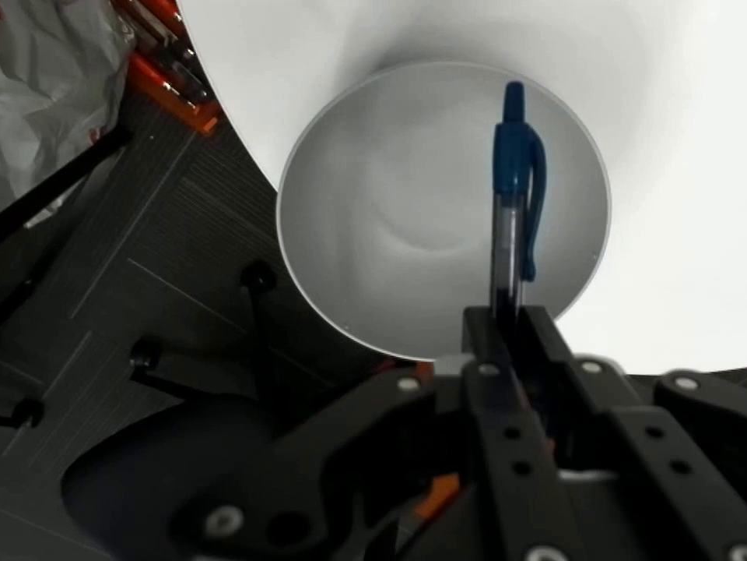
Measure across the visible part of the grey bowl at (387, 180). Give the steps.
Physical size ≈ 16.8 cm
Edge pixels: (285, 257), (597, 151)
Size in pixels = √((597 - 285)² + (257 - 151)²) = 330 px
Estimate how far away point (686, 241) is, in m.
0.38
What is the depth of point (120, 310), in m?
1.37
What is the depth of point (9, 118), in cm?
84.0
